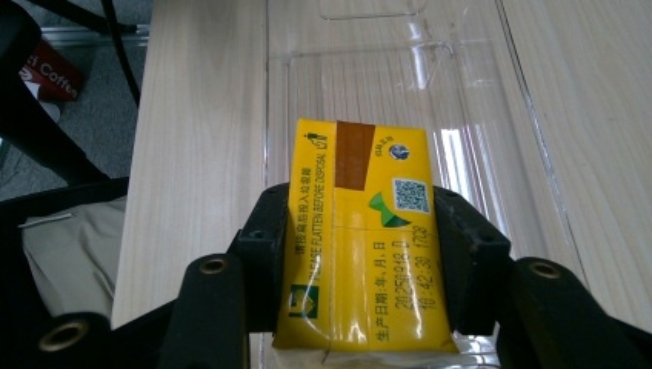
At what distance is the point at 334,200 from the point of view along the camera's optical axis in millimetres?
88

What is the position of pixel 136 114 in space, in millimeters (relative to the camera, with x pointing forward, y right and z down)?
(1037, -590, -222)

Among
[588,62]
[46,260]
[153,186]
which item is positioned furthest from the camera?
[46,260]

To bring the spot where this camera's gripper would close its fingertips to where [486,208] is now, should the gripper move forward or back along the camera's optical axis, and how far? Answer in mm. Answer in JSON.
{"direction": "forward", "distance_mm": 134}

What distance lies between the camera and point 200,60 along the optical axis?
11.97 inches

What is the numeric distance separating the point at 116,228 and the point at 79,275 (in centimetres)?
5.5

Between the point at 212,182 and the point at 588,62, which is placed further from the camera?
the point at 588,62

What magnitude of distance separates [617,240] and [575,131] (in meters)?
0.088

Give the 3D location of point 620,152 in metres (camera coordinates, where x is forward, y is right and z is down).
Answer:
(0.258, 0.231, -0.026)

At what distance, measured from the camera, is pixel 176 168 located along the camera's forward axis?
269 millimetres

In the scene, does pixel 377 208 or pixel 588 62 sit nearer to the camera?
pixel 377 208

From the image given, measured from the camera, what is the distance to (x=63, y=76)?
1.003 m

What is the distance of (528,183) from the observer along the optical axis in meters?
0.252

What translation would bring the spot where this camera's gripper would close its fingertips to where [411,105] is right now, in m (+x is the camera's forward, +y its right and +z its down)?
(0.167, 0.063, -0.076)

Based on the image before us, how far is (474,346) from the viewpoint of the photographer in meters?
0.207

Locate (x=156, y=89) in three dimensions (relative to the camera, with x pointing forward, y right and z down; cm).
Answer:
(29.5, -15.0, -8.5)

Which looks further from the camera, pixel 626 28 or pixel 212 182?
pixel 626 28

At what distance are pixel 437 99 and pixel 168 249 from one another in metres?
0.245

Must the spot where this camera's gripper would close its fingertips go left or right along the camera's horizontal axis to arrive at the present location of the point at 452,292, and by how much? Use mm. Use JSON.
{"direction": "right", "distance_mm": 21}

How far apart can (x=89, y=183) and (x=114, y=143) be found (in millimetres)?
623

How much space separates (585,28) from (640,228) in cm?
18.4

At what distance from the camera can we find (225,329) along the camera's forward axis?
51mm

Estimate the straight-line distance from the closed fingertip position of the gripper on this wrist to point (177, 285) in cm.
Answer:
18.1

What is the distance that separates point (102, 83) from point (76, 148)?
2.545 ft

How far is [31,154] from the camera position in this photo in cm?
43.3

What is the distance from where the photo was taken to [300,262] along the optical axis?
8.1cm

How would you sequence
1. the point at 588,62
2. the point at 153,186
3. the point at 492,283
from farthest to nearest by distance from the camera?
the point at 588,62, the point at 153,186, the point at 492,283
